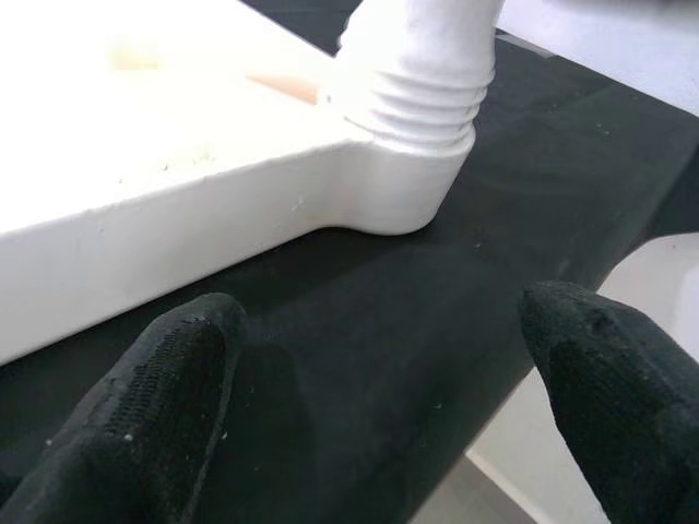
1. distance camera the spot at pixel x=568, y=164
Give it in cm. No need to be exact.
Approx. 29 cm.
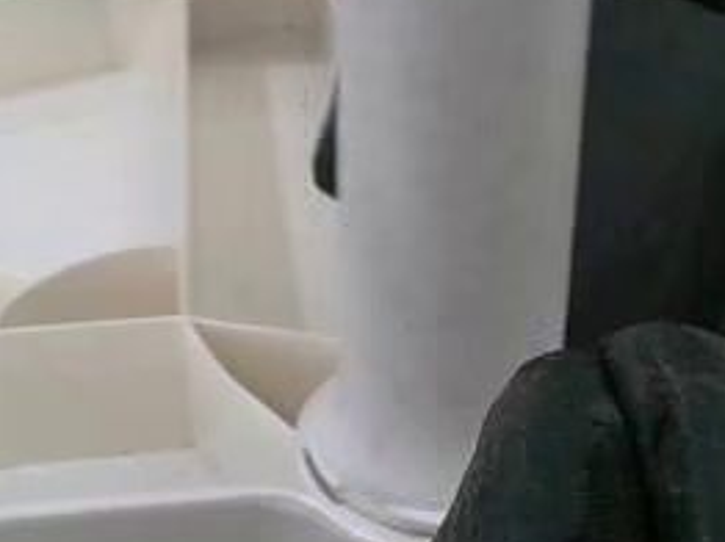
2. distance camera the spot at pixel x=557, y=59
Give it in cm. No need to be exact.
Approx. 19 cm.
